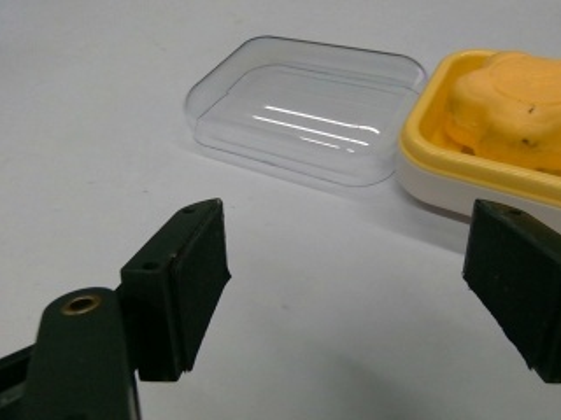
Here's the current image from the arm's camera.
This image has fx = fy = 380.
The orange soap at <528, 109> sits 141 mm from the camera.
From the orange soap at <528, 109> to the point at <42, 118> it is 298 mm.
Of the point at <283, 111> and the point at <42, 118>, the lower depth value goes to the point at <283, 111>.
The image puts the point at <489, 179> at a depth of 139 mm.
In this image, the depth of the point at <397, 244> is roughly 165 mm.
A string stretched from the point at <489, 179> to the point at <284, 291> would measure 92 mm.
